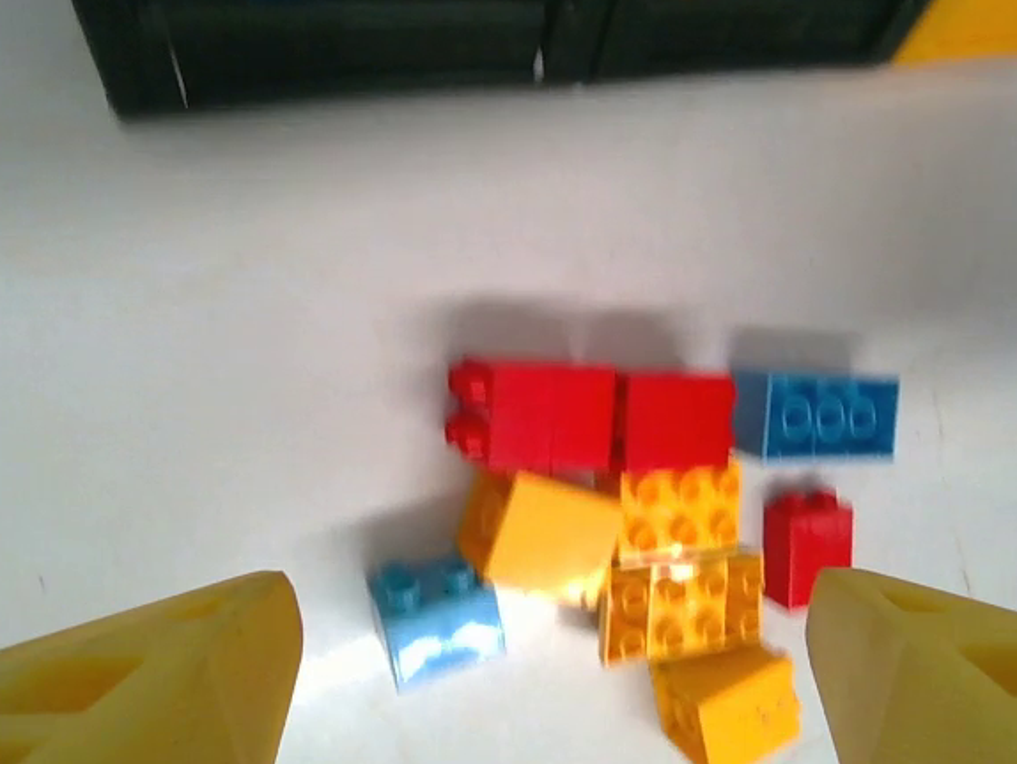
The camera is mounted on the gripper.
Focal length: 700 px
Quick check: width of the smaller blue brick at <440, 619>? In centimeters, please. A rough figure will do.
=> 3 centimeters.
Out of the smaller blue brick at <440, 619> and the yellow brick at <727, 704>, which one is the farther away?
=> The yellow brick.
